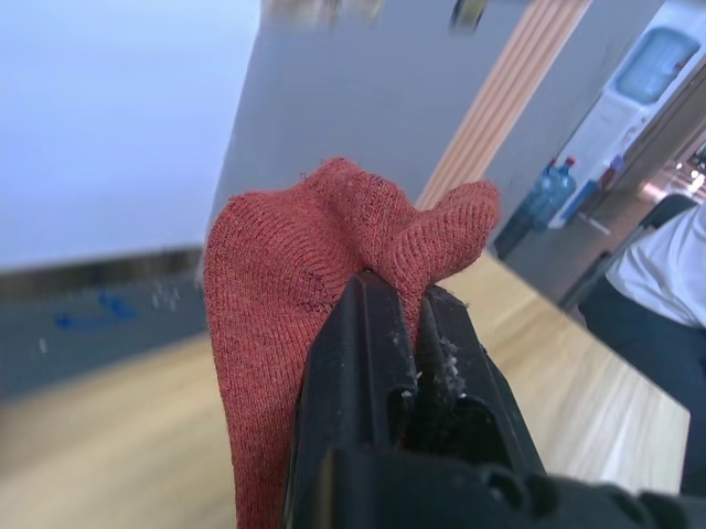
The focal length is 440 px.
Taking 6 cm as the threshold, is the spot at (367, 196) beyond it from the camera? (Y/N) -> Y
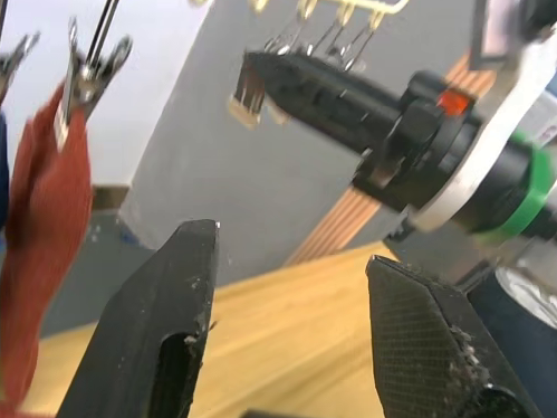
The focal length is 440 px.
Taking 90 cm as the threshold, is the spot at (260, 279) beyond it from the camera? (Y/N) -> N
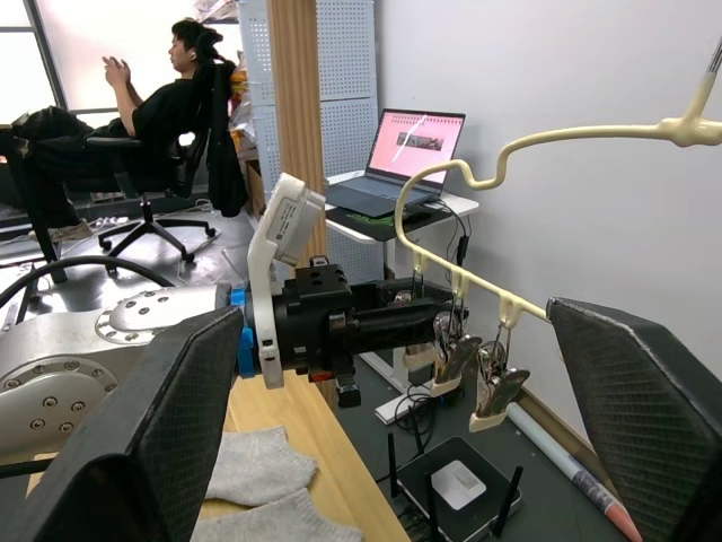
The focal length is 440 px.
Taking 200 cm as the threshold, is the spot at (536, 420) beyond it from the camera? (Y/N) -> N
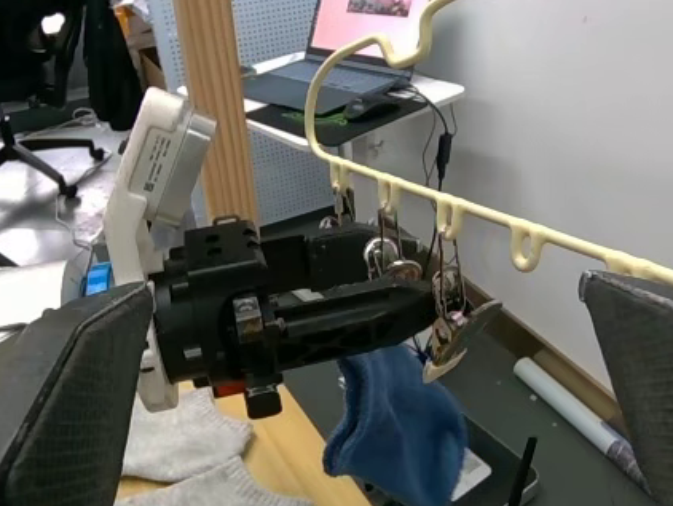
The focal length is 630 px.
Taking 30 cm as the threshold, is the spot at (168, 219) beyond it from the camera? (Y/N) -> N
